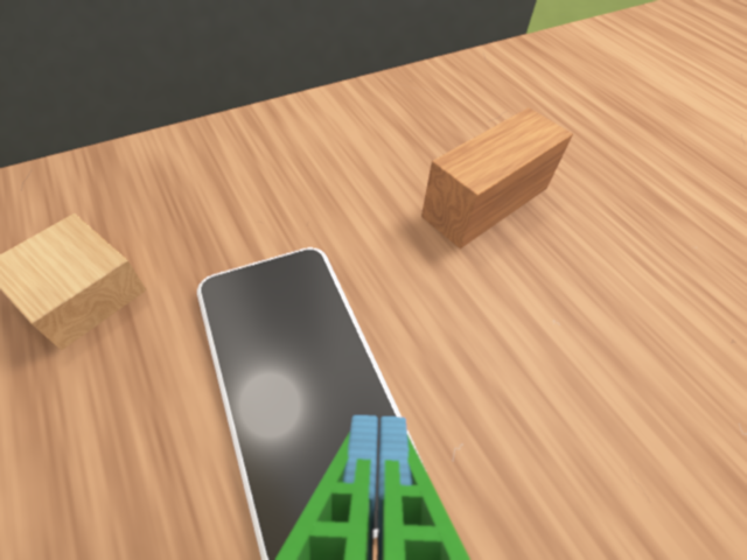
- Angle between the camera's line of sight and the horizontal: 54°
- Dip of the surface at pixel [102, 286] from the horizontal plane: 89°
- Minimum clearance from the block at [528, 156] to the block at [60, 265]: 6.2 inches
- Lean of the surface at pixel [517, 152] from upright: 90°
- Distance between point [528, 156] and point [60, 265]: 9.4 inches
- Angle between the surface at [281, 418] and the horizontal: 0°
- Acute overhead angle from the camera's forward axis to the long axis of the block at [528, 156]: 46°
